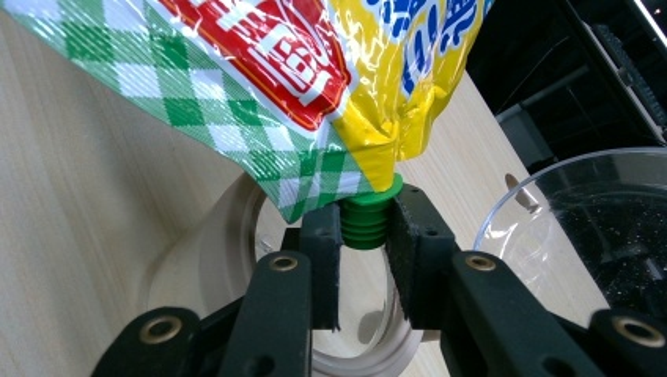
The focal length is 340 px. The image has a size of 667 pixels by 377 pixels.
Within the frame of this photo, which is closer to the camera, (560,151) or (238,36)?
(238,36)

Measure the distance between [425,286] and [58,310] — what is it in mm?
142

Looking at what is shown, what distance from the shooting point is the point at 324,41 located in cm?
7.0

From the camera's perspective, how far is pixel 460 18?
82mm

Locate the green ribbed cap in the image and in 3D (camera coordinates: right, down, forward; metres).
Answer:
[365, 220], at (0.009, 0.009, 0.096)

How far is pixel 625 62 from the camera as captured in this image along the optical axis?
1.268 meters

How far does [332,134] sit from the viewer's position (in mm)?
79

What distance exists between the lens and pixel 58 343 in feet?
0.425

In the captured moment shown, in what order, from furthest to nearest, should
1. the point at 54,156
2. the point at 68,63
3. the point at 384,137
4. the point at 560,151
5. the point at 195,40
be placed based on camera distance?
1. the point at 560,151
2. the point at 68,63
3. the point at 54,156
4. the point at 384,137
5. the point at 195,40

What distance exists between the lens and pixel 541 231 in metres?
0.130

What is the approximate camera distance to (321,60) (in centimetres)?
7.0

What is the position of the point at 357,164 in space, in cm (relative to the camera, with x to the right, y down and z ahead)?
(0.6, -0.6, 8.5)

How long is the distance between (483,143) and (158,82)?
47.3 centimetres

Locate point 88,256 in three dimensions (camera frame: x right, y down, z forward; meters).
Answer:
(-0.105, 0.030, 0.146)

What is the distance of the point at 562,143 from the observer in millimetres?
1690

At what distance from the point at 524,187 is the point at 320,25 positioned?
96mm

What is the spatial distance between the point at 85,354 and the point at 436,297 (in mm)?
137

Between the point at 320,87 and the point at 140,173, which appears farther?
the point at 140,173
